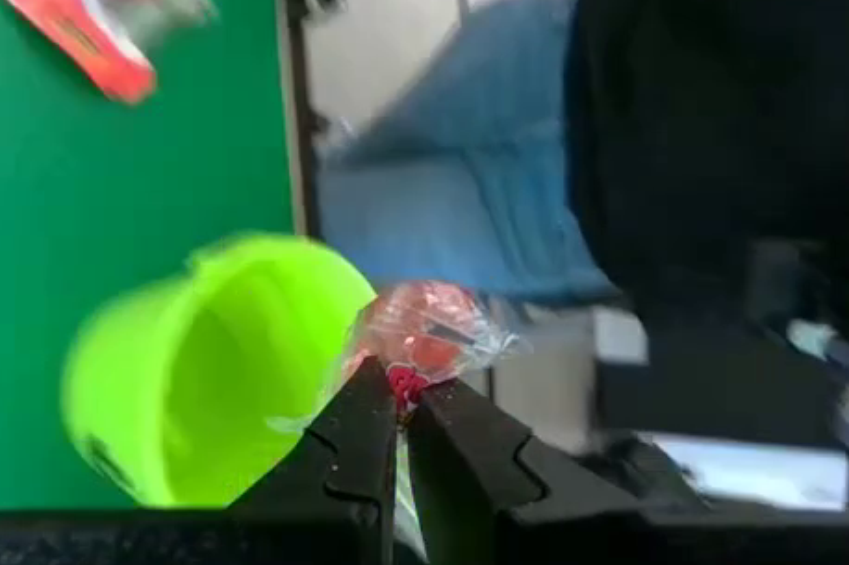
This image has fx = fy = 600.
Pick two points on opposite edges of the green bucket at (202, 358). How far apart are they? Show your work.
Actual span ≈ 14.2 cm
Edge pixels: (104, 471), (326, 248)
Span in the image = √((326 - 104)² + (471 - 248)²) = 315 px
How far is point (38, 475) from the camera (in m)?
0.291
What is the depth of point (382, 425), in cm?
7.7
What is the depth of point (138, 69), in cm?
32.5
